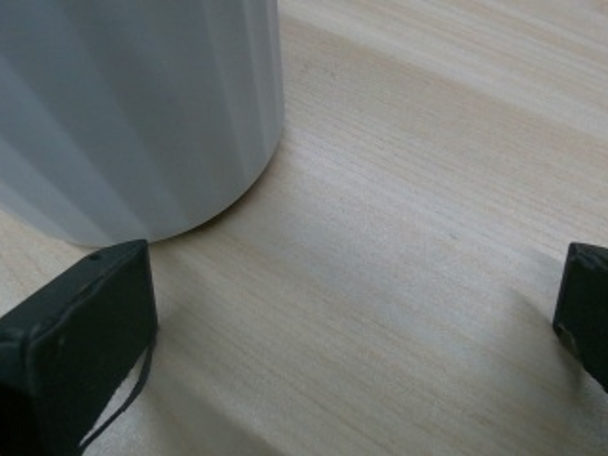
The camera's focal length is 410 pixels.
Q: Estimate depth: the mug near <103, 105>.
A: 6.3 centimeters
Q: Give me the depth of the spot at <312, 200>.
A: 11.4 centimeters
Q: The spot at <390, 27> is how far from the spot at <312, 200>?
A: 7.7 centimeters
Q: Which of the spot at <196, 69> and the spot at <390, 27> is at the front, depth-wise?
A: The spot at <196, 69>
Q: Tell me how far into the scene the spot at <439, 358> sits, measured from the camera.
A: 9.4 centimeters
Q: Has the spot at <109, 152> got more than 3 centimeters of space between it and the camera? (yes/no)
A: Yes
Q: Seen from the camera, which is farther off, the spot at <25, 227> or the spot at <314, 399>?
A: The spot at <25, 227>
